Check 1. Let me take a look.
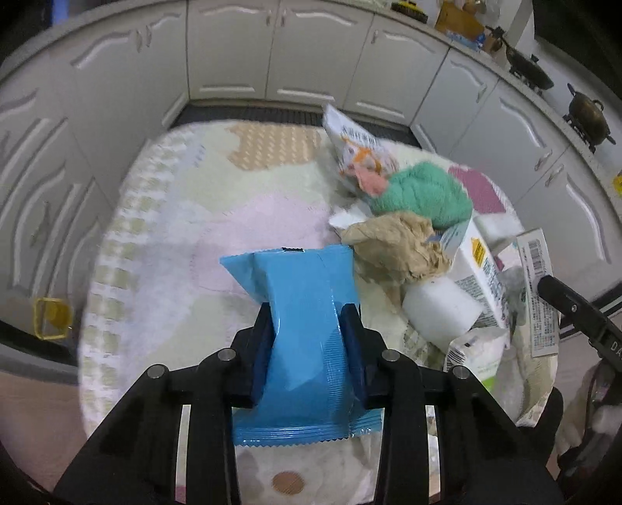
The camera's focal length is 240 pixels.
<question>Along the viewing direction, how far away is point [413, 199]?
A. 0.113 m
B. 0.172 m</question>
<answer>B</answer>
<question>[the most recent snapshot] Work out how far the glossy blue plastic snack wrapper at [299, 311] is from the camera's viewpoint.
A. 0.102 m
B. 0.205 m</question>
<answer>A</answer>
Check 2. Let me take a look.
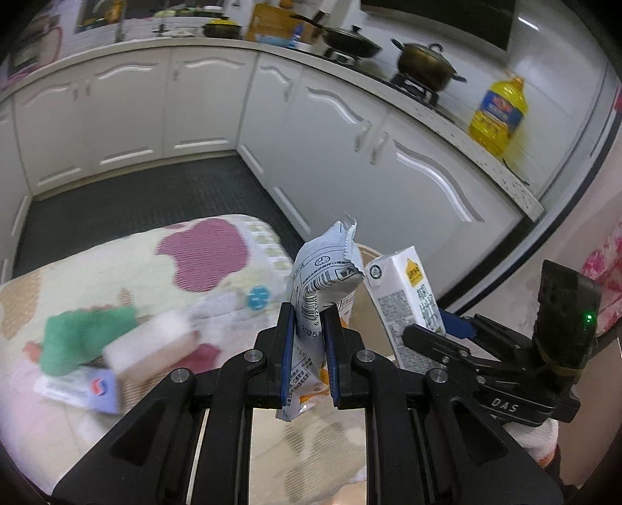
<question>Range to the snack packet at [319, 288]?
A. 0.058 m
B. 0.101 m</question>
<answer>B</answer>
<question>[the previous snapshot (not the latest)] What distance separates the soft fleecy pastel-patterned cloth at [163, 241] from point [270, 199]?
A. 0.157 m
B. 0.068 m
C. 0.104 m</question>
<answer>C</answer>
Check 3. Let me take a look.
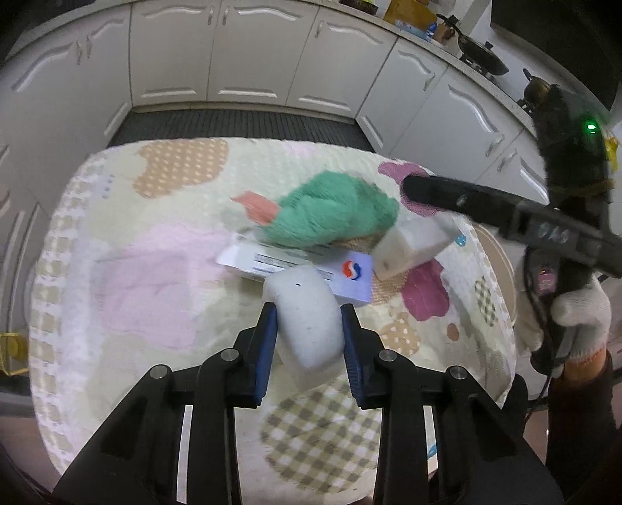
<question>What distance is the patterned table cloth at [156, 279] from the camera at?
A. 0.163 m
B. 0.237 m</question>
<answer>A</answer>
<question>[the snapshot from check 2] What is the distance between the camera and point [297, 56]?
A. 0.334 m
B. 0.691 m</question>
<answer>B</answer>
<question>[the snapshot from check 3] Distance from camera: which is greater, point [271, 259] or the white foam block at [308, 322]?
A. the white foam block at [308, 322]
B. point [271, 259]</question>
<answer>B</answer>
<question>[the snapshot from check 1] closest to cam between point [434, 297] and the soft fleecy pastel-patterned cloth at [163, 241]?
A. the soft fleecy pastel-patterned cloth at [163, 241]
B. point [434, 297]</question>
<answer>B</answer>
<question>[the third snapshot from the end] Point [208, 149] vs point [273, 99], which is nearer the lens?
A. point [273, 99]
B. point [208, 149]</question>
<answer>B</answer>
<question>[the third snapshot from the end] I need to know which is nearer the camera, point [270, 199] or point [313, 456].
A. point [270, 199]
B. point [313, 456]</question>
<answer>B</answer>
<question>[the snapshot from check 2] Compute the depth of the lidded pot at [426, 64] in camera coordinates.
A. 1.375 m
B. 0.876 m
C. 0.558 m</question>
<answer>C</answer>
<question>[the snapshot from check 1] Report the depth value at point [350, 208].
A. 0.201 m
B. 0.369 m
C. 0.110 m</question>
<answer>A</answer>
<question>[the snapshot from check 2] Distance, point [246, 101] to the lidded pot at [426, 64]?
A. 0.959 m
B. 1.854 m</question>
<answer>A</answer>
